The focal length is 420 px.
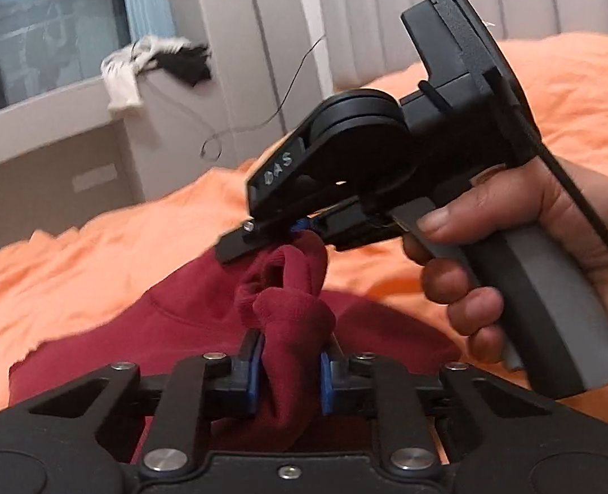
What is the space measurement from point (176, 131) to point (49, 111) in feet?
1.890

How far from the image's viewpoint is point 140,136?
5.482 feet

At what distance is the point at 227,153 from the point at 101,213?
2.690 feet

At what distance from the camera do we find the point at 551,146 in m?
0.423

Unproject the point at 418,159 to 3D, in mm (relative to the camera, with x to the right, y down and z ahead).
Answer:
(49, -37, 171)

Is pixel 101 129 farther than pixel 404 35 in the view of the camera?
Yes

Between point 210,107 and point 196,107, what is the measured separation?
0.066 m

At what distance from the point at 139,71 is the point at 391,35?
1059 mm

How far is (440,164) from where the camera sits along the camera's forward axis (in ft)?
0.566

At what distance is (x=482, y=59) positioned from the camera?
5.62 inches

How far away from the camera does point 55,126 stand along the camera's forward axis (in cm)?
147.1

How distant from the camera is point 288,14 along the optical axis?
6.159 feet

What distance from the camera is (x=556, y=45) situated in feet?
1.738

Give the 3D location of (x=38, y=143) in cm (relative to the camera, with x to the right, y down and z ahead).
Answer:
(-108.9, -42.0, 145.1)

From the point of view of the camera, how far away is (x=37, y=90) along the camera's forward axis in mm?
1994

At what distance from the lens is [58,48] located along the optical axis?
2.010 metres

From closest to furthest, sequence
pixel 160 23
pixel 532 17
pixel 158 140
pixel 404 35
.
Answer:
pixel 532 17, pixel 404 35, pixel 158 140, pixel 160 23

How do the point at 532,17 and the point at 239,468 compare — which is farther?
the point at 532,17

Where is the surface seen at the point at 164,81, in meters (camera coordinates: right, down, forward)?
(-0.602, -0.716, 1.664)

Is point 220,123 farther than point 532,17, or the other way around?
point 220,123

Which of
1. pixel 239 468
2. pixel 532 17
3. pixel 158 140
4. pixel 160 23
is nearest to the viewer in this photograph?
pixel 239 468

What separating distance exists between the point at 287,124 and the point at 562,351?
6.490 feet
